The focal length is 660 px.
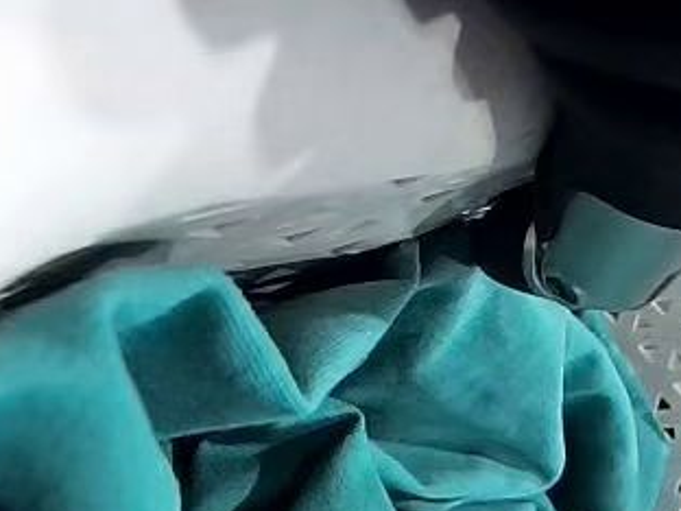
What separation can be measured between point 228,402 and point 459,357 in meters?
0.05

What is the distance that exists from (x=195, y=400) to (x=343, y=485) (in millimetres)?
31

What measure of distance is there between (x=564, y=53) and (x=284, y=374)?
5.0 centimetres

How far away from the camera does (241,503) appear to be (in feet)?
0.33

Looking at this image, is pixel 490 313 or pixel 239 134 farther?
pixel 490 313

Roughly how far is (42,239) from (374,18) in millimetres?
37

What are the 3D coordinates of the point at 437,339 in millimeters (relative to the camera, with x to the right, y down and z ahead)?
(17, 15, 118)

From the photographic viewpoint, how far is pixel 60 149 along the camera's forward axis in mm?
53

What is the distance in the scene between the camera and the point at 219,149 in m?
0.06

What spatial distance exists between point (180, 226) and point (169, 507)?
0.099ft

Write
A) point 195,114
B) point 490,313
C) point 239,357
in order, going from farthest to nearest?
point 490,313 > point 239,357 > point 195,114

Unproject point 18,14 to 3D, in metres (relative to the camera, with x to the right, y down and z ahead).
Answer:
(-0.024, -0.018, 0.050)

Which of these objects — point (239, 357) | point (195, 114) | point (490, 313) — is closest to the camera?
point (195, 114)

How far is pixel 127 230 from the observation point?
0.208 ft

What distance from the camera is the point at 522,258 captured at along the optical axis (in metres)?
0.11

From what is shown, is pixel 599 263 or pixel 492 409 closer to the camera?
pixel 599 263

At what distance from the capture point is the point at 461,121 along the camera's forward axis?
0.07 meters

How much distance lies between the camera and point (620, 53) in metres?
0.06

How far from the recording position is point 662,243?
81 millimetres

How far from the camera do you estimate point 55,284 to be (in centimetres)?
6.8

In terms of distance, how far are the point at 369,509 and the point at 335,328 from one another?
2.6 centimetres

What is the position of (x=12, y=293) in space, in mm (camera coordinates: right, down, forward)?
(-30, 3, 64)

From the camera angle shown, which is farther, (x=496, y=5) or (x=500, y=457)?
(x=500, y=457)
